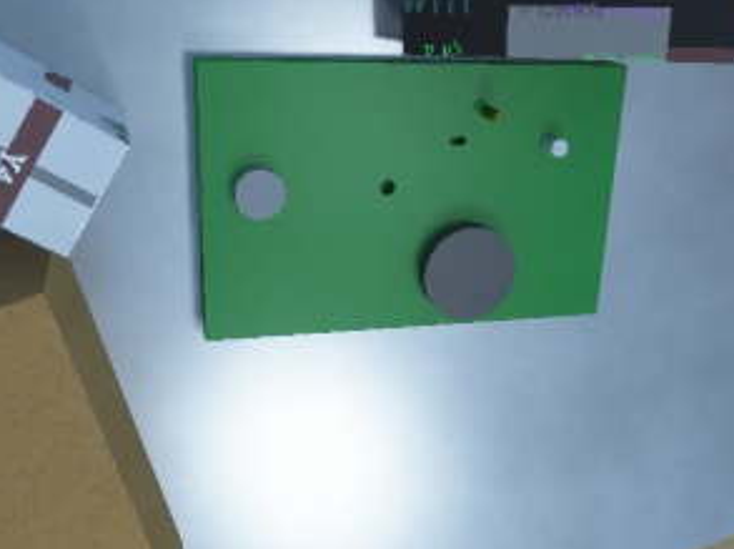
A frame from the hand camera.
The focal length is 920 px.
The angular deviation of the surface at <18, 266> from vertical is 0°.
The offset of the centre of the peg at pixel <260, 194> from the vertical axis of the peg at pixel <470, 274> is 4 inches.
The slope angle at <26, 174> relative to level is 0°.
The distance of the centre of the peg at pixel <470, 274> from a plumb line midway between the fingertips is 5 inches.
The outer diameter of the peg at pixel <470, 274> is 2 inches.
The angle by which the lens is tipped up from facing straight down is 24°.
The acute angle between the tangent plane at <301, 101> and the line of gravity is 90°.
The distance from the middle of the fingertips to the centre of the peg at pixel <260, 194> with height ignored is 1 inch.
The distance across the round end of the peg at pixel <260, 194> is 1 inch.
